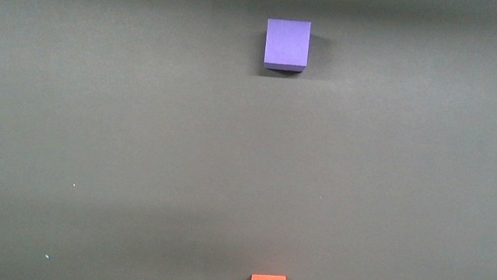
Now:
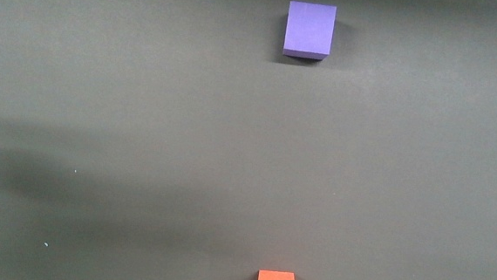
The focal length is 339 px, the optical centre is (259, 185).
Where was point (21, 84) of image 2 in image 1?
[22, 104]
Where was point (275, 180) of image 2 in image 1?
[263, 187]
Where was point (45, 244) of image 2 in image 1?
[46, 256]
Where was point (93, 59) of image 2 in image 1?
[89, 79]
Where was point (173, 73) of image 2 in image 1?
[164, 89]
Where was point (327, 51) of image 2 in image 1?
[304, 63]
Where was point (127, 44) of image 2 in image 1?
[120, 64]
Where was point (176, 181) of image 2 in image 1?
[169, 191]
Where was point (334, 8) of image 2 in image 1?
[309, 23]
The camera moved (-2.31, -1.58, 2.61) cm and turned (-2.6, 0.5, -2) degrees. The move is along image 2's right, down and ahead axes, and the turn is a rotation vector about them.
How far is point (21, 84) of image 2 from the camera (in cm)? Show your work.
Same point in image 1: (22, 104)
Lens distortion: small
Corrected for the turn = (22, 104) rotated by (2.6, -0.5, 2) degrees = (18, 79)
Shift in y = 79 - 84 = -5 px, too small to triangulate
Depth by eye: about 53.3 cm
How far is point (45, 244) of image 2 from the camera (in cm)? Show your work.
Same point in image 1: (46, 256)
Lens distortion: small
Corrected for the turn = (46, 256) rotated by (2.6, -0.5, 2) degrees = (41, 233)
Shift in y = 233 - 244 = -11 px
Pixels from centre = 233 - 185 = 48 px
Depth = (focal length * move down - pixels from centre * move ahead) / shift = (339 * (-1.58) - 48 * 2.61) / (-11) = (-535.62 - 125.28) / (-11) = -660.9 / (-11) = 60.1 cm
